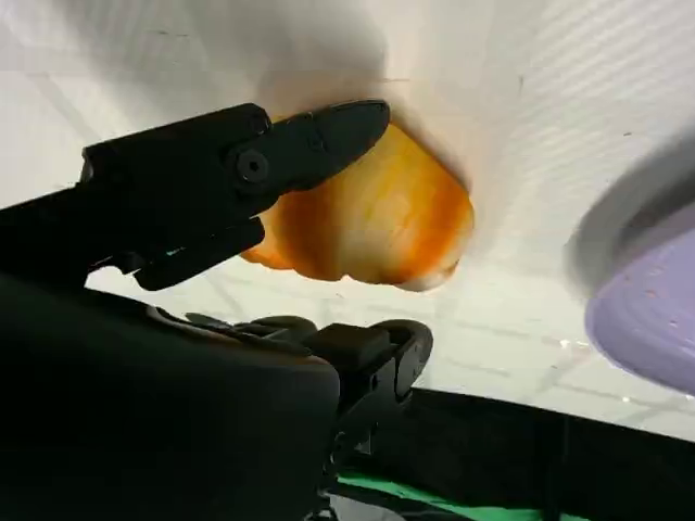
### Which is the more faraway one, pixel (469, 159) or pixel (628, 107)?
pixel (469, 159)

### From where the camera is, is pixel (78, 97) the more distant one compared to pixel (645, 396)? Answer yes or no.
no

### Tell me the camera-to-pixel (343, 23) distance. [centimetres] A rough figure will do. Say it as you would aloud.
twelve centimetres

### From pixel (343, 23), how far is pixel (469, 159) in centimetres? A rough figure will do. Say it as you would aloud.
six centimetres

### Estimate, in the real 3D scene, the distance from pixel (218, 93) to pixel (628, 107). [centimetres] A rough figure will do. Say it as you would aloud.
thirteen centimetres

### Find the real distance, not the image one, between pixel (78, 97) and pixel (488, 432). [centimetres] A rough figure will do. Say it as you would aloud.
sixty-nine centimetres

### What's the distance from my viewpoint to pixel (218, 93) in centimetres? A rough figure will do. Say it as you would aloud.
sixteen centimetres

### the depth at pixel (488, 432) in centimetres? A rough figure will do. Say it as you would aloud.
sixty-seven centimetres

